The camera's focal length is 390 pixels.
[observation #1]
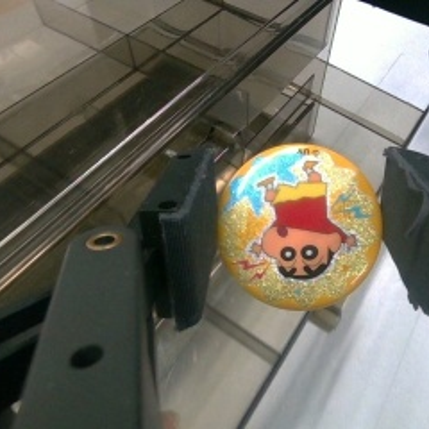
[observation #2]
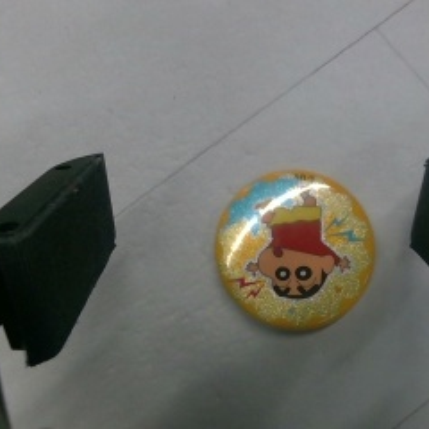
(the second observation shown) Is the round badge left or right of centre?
Right
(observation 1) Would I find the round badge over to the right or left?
Right
